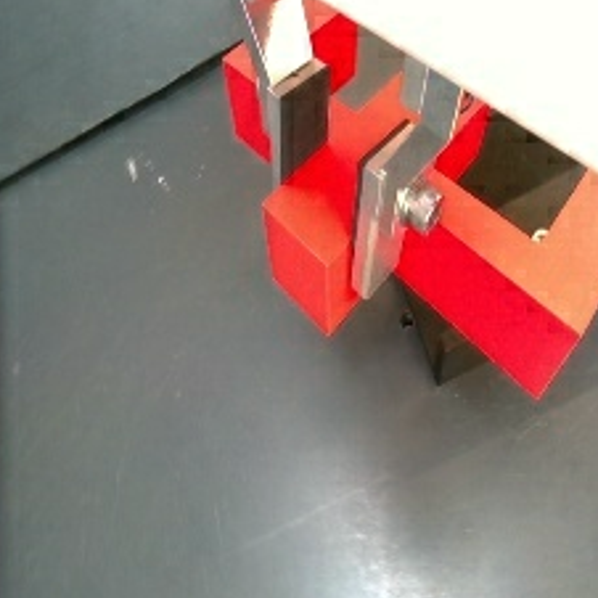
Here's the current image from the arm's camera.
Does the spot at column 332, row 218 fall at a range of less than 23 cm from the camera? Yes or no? Yes.
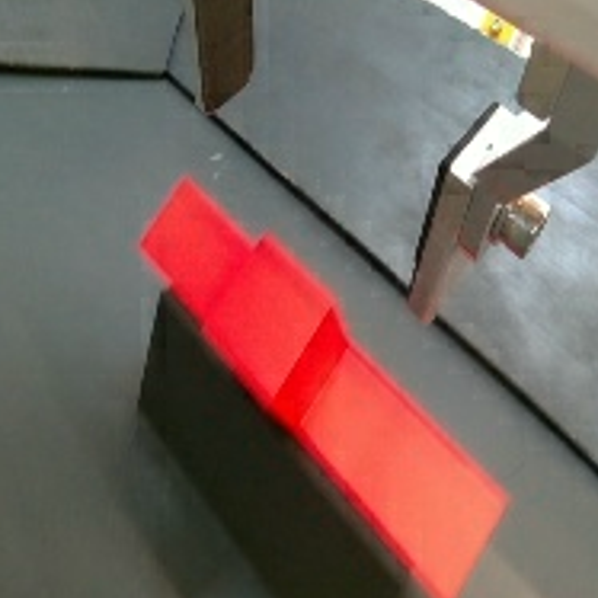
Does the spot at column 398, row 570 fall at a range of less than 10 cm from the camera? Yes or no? No.
